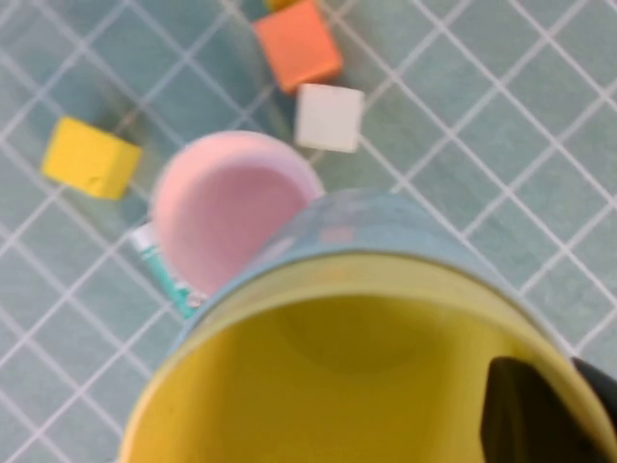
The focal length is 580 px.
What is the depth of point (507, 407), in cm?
9.5
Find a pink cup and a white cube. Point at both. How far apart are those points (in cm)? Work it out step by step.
Pink cup: pixel (234, 185), depth: about 33.5 cm
White cube: pixel (329, 113), depth: about 34.1 cm
Offset across the image: about 6.9 cm
Depth offset = 34.1 - 33.5 = 0.6 cm
Total distance = sqrt(offset across the image^2 + depth offset^2) = sqrt(6.9^2 + 0.6^2) = 6.9 cm
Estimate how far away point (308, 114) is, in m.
0.339
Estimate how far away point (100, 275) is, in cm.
38.1
